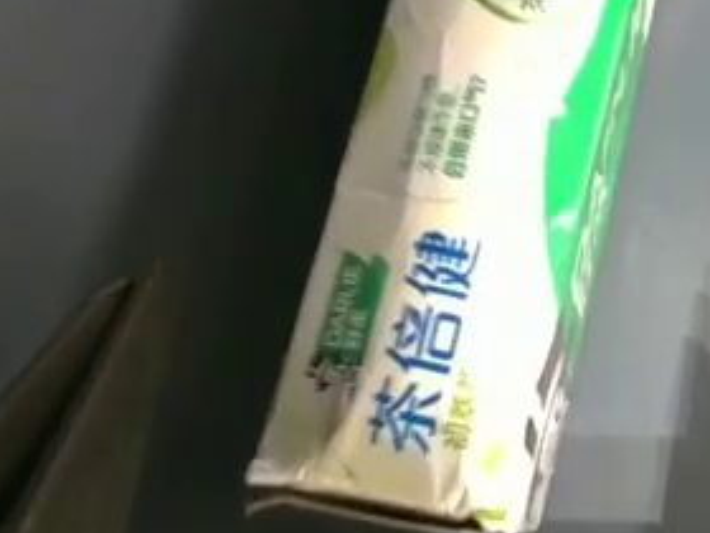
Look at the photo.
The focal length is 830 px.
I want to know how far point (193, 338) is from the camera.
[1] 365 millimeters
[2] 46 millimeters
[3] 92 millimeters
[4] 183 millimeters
[4]
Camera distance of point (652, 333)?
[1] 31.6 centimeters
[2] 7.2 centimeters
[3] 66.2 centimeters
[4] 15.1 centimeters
[4]
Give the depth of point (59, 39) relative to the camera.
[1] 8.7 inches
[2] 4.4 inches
[1]
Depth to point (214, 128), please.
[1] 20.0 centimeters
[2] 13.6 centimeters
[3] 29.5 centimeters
[1]
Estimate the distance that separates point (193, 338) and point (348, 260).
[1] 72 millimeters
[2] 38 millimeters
[1]
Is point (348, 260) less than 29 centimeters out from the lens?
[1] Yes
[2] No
[1]
